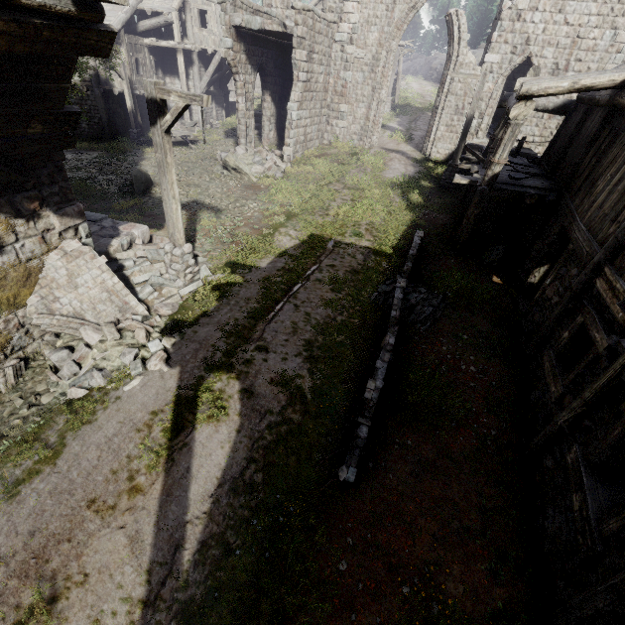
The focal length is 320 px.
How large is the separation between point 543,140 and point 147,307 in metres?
21.9

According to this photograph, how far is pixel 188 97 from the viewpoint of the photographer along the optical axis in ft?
20.2

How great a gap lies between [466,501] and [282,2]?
82.7 ft

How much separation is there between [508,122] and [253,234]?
8.54m

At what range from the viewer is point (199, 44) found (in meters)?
23.3

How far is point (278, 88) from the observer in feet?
66.8

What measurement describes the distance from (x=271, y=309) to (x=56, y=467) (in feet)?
17.3

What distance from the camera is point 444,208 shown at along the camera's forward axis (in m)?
14.5

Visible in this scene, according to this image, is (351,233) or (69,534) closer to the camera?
(69,534)

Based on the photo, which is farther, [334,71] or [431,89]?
[431,89]

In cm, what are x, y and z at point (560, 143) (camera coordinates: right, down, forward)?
(915, -626, 1182)

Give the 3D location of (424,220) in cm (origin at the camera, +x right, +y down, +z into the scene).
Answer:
(464, -382, 1325)

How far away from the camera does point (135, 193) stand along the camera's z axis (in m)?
14.0

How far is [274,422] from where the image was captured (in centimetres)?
595

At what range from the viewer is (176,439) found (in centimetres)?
558

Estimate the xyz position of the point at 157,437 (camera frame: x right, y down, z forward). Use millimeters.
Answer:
(-2746, 2200, 5585)

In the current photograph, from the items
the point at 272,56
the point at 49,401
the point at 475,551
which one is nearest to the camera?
the point at 475,551

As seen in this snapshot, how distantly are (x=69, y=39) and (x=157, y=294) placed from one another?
5216 millimetres

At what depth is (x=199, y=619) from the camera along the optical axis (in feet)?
12.9

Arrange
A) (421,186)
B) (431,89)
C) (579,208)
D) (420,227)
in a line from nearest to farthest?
1. (579,208)
2. (420,227)
3. (421,186)
4. (431,89)

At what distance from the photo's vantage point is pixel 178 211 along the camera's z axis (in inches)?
315

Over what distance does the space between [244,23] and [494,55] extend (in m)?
12.9
